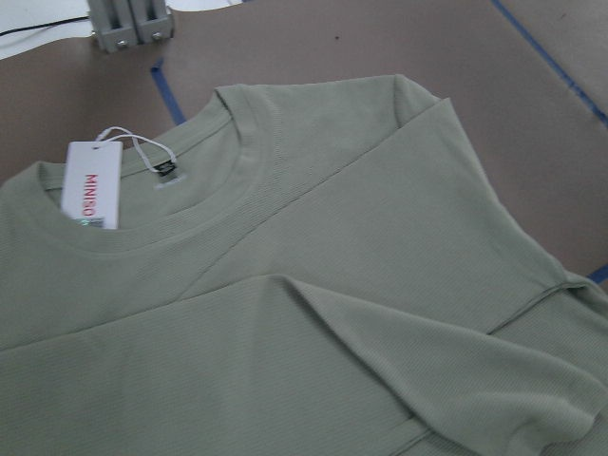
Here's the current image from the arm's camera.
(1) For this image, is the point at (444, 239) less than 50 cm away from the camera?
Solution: yes
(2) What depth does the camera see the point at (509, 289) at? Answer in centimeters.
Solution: ~35.0 cm
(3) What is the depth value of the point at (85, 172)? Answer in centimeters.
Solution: ~34.8 cm
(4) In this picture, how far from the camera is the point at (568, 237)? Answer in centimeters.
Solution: ~38.7 cm
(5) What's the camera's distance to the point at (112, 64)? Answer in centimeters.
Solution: ~40.0 cm
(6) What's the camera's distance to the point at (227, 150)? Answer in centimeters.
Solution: ~37.6 cm
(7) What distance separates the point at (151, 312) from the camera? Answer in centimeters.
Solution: ~30.6 cm
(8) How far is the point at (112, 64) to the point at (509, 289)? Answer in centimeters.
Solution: ~39.3 cm
